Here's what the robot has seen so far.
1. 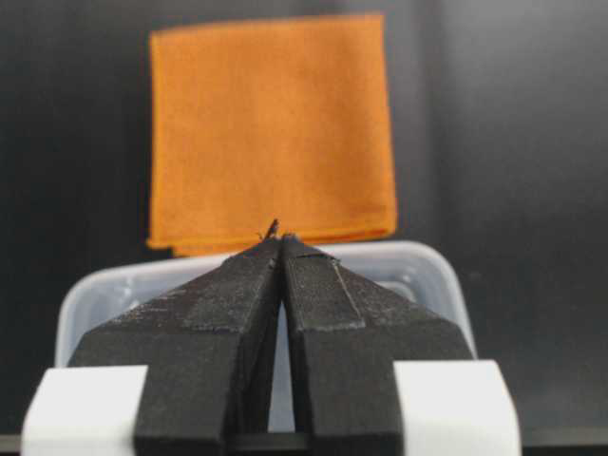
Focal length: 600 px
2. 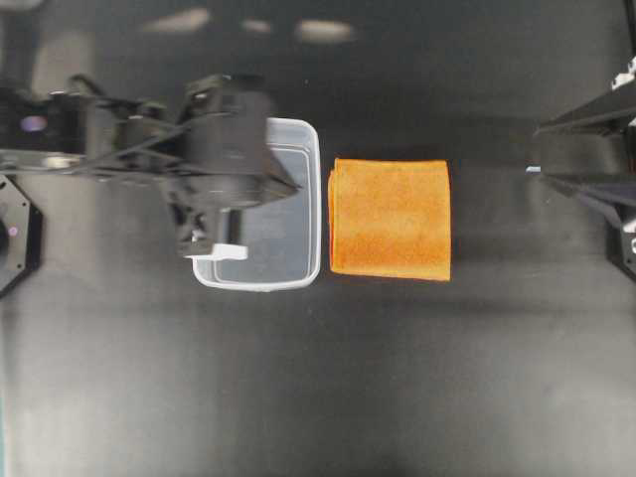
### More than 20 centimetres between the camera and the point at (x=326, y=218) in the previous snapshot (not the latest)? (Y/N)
Y

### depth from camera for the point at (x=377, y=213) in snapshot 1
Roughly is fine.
35 centimetres

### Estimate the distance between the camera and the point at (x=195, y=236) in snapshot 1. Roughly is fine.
35 centimetres

